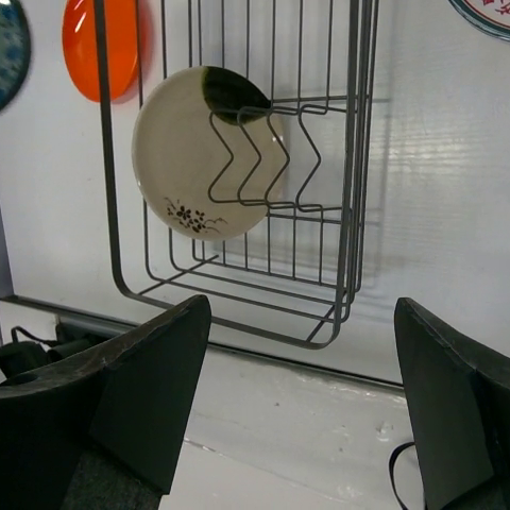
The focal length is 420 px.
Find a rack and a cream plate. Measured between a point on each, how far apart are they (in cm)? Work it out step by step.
Rack: pixel (296, 266), depth ≈ 43.6 cm
Cream plate: pixel (181, 154), depth ≈ 34.7 cm
Offset in the image plane ≈ 13.3 cm
Depth offset = 43.6 - 34.7 = 8.9 cm
Distance = sqrt(offset in the image plane^2 + depth offset^2) = sqrt(13.3^2 + 8.9^2) = 16.0 cm
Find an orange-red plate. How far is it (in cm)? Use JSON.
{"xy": [79, 41], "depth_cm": 53.5}
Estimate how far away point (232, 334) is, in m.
0.499
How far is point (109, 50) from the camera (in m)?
0.508
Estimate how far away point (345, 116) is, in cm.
37.8
